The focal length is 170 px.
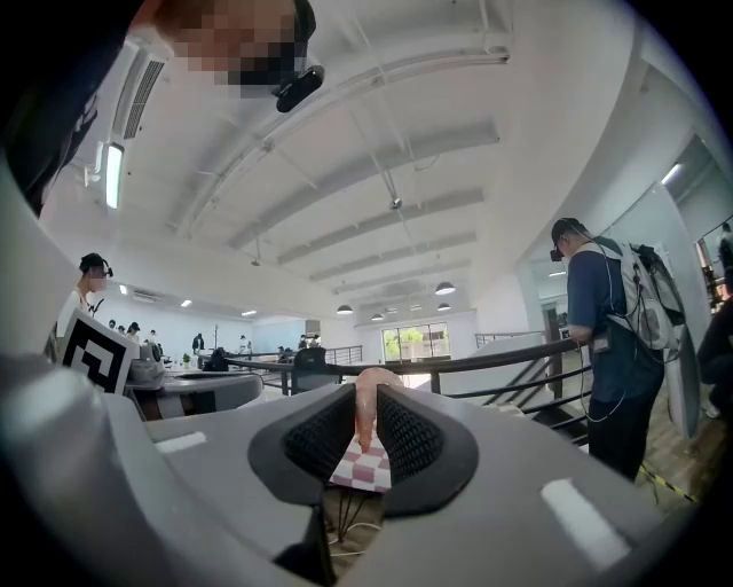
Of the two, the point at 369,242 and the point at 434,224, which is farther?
the point at 369,242

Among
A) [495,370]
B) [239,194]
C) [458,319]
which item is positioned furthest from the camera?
[458,319]

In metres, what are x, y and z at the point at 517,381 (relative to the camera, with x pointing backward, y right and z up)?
(-1.772, 2.061, -1.147)

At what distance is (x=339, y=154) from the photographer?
2.022m

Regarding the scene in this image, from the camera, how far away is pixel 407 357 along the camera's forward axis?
18.489 feet

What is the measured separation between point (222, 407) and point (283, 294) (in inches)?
204.63

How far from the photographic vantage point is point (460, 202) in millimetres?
2981

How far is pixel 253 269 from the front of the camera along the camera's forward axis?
4109 mm

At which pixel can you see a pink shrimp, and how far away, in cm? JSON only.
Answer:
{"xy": [363, 404], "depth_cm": 9.8}

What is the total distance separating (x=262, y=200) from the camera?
8.305ft

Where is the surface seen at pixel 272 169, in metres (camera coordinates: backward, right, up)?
(-2.008, -1.371, 1.871)

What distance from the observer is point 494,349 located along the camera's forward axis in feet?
6.447

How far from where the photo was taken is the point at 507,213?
7.574ft

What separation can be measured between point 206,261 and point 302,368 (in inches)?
153.38

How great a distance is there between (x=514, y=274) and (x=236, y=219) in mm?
5668

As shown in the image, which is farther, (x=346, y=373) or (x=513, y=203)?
(x=513, y=203)

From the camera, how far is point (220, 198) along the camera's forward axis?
2008 millimetres

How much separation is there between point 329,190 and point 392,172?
102.7cm
